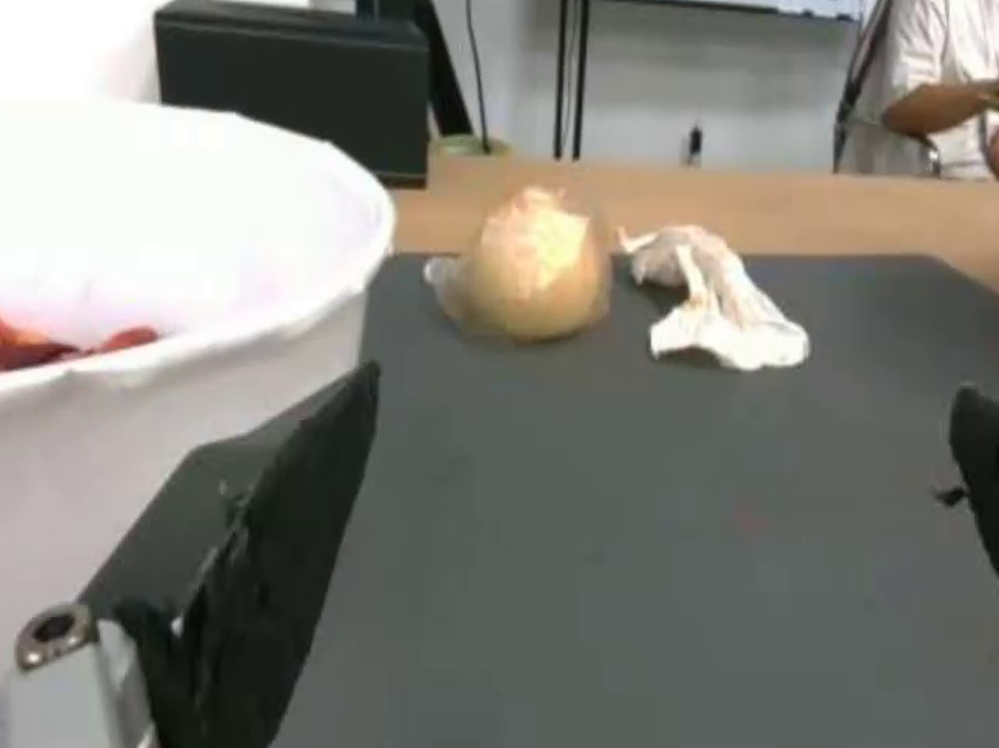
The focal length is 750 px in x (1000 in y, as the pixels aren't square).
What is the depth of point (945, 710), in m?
0.245
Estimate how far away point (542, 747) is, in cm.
21.8
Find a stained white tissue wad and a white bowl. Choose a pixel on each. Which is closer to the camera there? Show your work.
Stained white tissue wad: pixel (725, 317), depth ≈ 45.0 cm
White bowl: pixel (228, 233), depth ≈ 30.8 cm
Depths: 30.8 < 45.0
Closer: white bowl
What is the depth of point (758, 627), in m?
0.266
